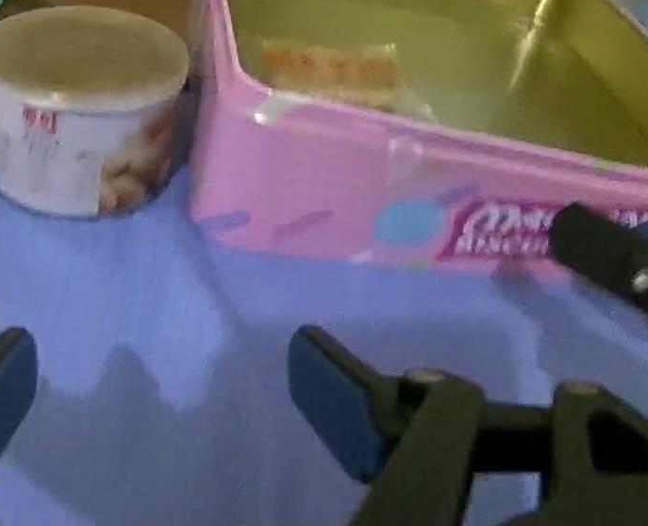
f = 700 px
[INFO] point-to-point distance the blue tablecloth @ (156, 285)–point (202, 74): 9 centimetres.
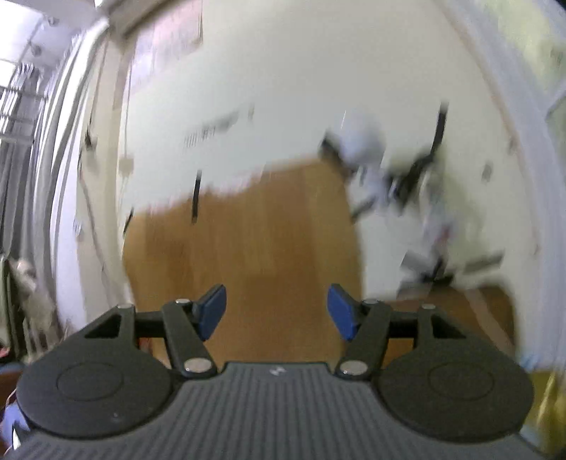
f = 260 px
[INFO] point-to-point distance point (223, 325)–the wooden board @ (243, 254): 20 centimetres.
